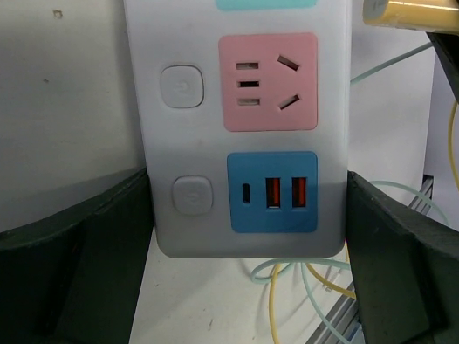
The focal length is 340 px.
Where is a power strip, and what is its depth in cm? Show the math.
Location: (237, 8)
Endpoints: (137, 91), (347, 91)
Size in pixels = 347 − 137 = 210 px
Actual size ≈ 7.5 cm
Depth = focal length × actual size ÷ size in pixels = 340 × 7.5 ÷ 210 = 12.1 cm
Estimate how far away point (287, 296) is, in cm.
27.4
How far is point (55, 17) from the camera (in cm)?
11.4
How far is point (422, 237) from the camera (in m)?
0.079
